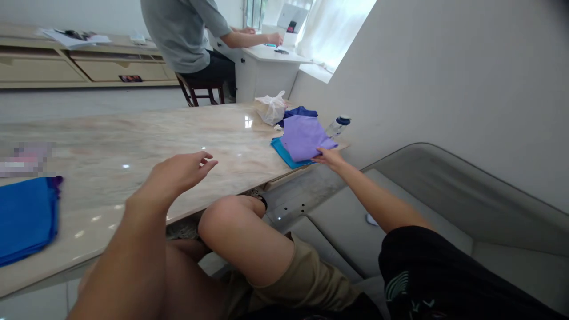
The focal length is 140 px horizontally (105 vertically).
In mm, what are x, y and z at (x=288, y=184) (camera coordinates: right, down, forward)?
(55, 254, 1130)

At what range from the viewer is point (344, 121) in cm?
63.5

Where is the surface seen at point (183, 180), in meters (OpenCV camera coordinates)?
(-0.177, 0.048, 0.248)

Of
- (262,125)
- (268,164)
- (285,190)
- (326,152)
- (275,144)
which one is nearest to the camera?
(326,152)

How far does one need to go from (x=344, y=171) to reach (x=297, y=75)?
1.187 m

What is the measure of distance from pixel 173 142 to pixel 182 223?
0.465m

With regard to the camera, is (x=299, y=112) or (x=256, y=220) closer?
(x=256, y=220)

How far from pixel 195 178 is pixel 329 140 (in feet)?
1.685

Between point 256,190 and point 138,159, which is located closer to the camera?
point 138,159

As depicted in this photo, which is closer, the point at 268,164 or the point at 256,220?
the point at 256,220

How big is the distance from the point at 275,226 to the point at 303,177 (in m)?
0.555

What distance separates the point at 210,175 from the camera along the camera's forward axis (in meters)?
0.531

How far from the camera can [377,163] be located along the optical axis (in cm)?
85.8

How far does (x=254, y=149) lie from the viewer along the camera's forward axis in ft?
2.140

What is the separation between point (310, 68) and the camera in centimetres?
112.4

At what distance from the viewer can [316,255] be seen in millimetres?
373

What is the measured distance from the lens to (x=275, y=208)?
0.926 m

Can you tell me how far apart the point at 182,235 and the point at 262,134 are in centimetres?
71.1

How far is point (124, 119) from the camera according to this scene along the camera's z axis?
2.064 feet

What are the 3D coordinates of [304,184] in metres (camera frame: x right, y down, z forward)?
(0.184, 0.259, 1.139)

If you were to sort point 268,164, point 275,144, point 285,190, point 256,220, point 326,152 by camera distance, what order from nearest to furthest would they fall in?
point 256,220
point 326,152
point 268,164
point 275,144
point 285,190

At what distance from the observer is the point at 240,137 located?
703 mm

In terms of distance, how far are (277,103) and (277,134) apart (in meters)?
0.213
